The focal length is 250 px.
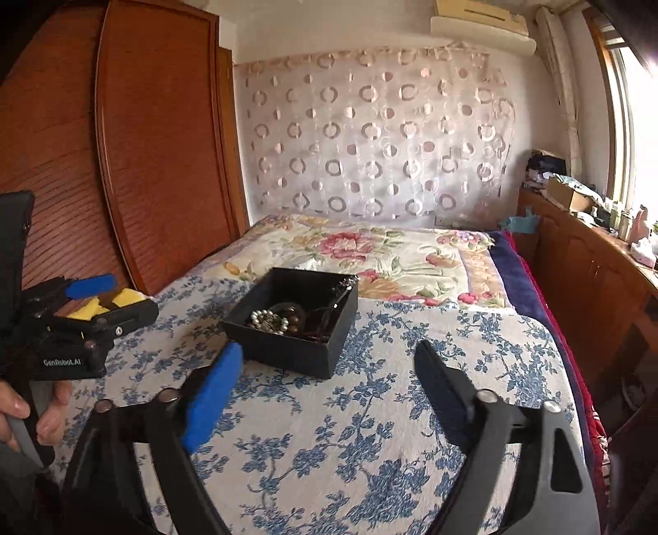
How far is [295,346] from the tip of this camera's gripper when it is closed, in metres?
0.12

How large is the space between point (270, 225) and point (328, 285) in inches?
45.49

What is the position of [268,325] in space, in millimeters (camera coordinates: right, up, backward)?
(-72, -59, -301)

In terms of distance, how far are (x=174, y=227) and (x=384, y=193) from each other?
1.60 metres

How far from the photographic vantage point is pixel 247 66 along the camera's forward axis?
162.7 centimetres

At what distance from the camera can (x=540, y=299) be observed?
0.72 metres

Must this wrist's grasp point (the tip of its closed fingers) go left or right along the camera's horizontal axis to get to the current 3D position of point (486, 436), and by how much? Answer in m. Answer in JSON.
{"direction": "right", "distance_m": 0.045}

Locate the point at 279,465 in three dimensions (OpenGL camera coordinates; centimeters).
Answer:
(-4.2, -16.4, -17.4)

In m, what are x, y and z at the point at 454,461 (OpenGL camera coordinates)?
(0.111, -0.161, -0.157)

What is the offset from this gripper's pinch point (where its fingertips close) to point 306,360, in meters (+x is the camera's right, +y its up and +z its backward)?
(-0.023, -0.047, -0.118)

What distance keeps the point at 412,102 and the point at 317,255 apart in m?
1.47

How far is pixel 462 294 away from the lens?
816 millimetres

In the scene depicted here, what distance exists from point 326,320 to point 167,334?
0.25 metres

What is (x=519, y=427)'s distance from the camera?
0.05 metres

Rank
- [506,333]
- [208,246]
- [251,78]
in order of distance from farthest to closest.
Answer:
1. [251,78]
2. [208,246]
3. [506,333]

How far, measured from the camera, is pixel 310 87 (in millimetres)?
1652

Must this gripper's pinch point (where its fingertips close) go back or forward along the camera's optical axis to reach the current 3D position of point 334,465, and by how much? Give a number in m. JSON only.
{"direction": "forward", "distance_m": 0.044}

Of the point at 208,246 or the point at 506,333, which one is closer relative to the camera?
the point at 506,333

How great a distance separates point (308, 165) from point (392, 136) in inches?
29.70

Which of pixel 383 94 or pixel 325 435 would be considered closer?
pixel 325 435

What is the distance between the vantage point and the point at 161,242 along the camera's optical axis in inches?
35.87

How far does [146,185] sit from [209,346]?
87.6cm

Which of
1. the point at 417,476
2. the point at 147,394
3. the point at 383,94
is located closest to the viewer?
the point at 417,476

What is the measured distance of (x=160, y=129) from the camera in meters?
0.77

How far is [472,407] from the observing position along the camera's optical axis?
65 mm

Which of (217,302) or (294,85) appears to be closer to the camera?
(217,302)

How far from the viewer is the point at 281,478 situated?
163mm
